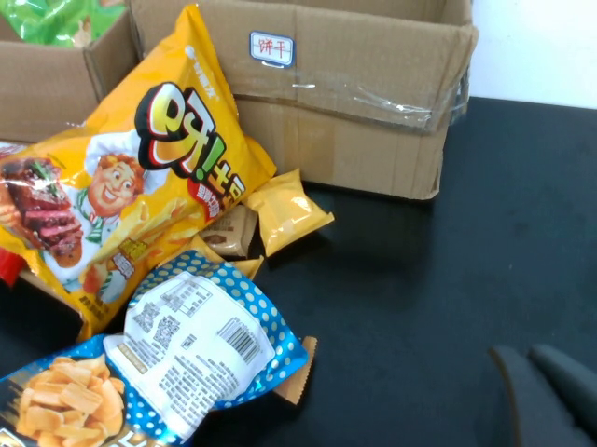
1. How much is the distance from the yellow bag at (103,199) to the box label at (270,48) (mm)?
about 186 millimeters
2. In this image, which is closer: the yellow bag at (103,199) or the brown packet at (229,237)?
the yellow bag
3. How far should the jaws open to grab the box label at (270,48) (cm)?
about 2.7 centimeters
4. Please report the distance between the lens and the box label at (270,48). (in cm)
about 47.2 centimeters
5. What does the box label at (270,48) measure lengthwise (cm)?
about 3.9 centimeters
